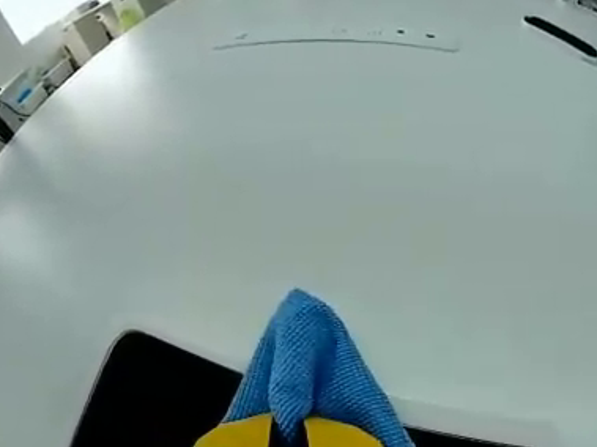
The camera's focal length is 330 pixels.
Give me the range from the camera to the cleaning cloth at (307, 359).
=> 10.6 cm.
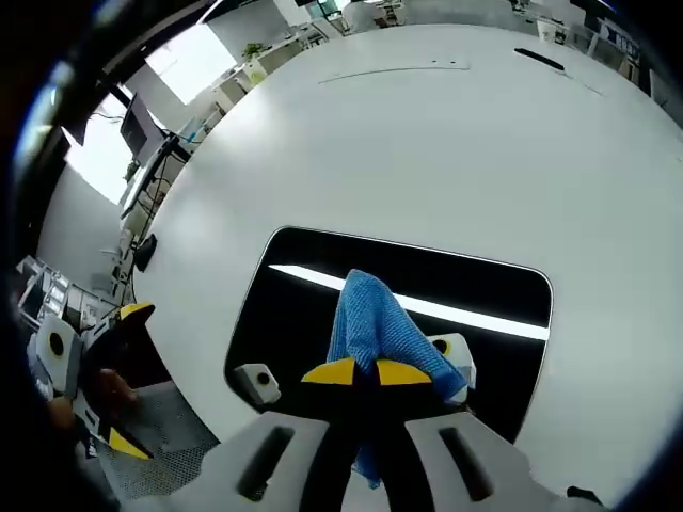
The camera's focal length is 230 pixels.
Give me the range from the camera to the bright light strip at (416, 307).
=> 13.1 cm.
